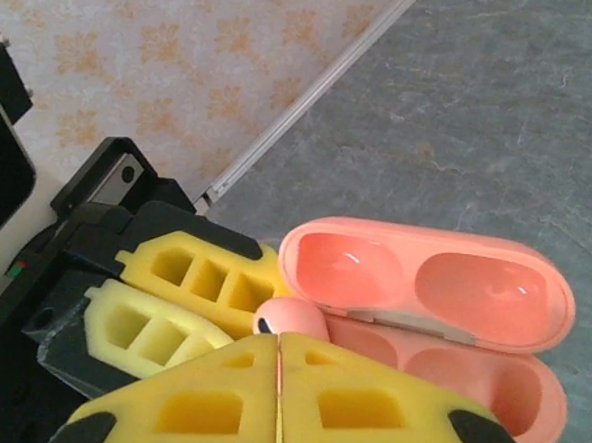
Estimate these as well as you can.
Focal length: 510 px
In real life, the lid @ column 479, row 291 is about 6.1 cm long.
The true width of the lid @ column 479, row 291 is 2.2 cm.
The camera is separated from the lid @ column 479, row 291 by 10.5 cm.
